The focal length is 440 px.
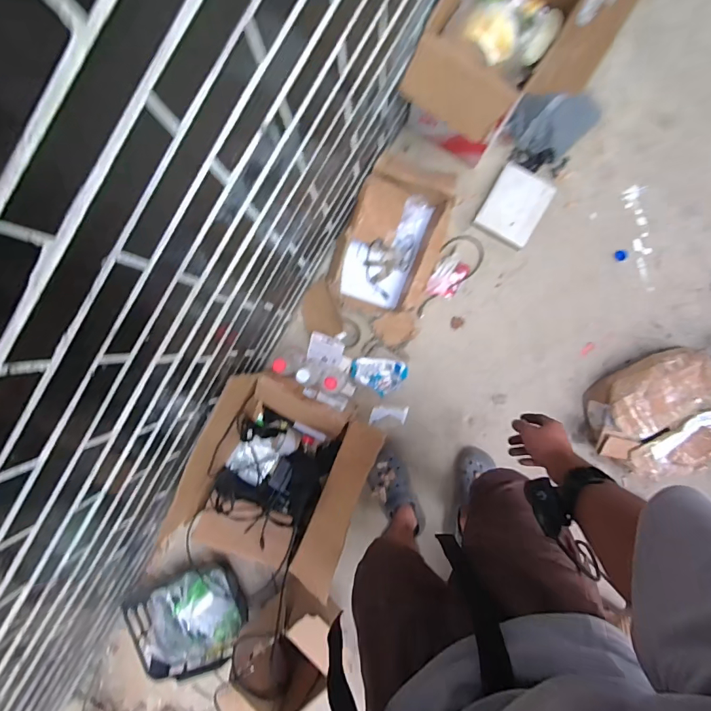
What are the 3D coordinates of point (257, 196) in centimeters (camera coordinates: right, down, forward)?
(-13.5, -22.0, 60.6)

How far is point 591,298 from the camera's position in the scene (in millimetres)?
1218

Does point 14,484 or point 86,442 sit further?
point 86,442

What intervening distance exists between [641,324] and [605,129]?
532mm

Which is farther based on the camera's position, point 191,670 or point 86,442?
point 191,670

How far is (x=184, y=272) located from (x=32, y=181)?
0.836 ft

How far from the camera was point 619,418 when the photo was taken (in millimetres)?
1104

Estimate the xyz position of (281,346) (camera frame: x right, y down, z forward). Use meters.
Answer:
(-0.210, -0.027, 1.238)

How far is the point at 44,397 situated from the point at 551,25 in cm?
113.1

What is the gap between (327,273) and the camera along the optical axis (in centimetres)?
121.3

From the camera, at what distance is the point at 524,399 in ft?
4.032

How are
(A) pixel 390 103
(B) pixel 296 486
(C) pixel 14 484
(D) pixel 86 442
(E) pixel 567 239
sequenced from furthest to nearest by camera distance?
(E) pixel 567 239, (B) pixel 296 486, (A) pixel 390 103, (D) pixel 86 442, (C) pixel 14 484

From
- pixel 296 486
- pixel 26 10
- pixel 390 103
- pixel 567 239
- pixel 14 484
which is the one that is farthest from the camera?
pixel 567 239

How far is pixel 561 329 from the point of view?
122.9 cm

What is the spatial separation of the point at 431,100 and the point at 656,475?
3.537 feet

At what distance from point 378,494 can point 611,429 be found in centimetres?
63.1

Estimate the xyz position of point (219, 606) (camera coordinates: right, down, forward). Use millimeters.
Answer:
(-370, 684, 1195)

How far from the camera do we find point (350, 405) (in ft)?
4.066

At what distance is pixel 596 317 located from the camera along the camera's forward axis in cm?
121.8

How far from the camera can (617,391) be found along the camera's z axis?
44.98 inches

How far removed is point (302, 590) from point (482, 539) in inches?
21.78

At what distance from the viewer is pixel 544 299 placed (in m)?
1.224
